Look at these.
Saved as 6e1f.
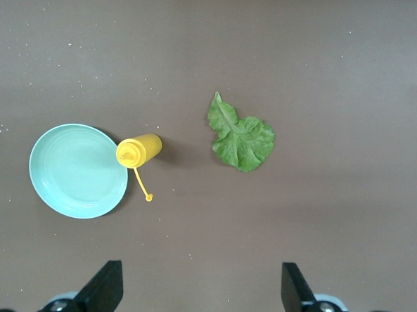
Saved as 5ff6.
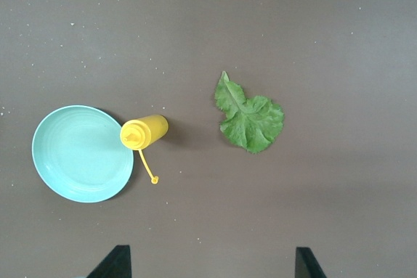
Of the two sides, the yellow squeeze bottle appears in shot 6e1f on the left.
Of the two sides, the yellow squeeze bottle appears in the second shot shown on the left.
